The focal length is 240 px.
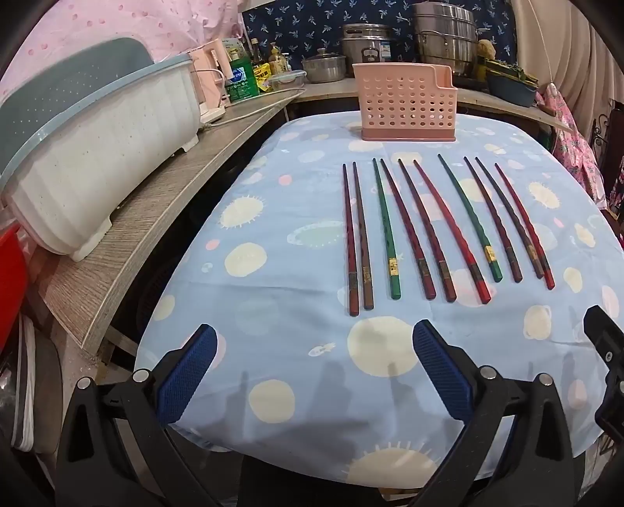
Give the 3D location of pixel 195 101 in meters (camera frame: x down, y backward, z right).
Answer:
(-0.277, -0.337, -0.216)

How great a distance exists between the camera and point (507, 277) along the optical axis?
6.66 inches

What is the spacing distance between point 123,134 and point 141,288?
0.405m

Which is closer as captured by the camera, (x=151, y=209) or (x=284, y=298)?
(x=284, y=298)

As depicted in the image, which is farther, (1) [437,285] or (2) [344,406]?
(1) [437,285]

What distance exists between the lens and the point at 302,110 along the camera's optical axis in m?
0.692

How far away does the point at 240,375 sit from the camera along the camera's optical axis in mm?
163

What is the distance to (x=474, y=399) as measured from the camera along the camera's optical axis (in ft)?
0.179

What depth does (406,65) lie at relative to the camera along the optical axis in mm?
275

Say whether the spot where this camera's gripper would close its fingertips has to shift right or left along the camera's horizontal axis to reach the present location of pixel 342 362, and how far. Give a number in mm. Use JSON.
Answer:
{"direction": "right", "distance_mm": 21}

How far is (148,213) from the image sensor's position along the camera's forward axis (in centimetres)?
24.2

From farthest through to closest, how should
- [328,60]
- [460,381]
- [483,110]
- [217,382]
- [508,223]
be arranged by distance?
[328,60] → [483,110] → [508,223] → [217,382] → [460,381]

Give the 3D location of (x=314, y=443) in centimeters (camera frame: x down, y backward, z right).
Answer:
(12.6, -12.1, 0.1)

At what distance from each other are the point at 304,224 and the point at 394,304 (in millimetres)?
134

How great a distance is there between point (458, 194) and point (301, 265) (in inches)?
8.42

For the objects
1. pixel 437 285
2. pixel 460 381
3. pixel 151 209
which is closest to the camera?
pixel 460 381

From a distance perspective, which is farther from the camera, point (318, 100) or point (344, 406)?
point (318, 100)

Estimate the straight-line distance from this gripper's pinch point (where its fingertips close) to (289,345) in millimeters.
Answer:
61

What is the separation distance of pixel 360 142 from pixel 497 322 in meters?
0.360

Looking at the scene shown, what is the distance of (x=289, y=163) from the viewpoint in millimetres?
375

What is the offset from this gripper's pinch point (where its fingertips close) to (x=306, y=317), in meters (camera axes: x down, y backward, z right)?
(0.017, -0.060, -0.005)

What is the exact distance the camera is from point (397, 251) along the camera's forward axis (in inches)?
8.57

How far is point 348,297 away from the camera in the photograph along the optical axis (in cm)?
19.6

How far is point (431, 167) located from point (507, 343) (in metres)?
0.261

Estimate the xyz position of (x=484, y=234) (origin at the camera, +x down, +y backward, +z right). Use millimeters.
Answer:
(-20, -203, 178)

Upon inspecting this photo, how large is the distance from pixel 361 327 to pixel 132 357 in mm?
291

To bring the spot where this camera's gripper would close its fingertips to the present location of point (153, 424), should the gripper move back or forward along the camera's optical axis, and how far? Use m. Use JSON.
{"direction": "back", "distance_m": 0.088}
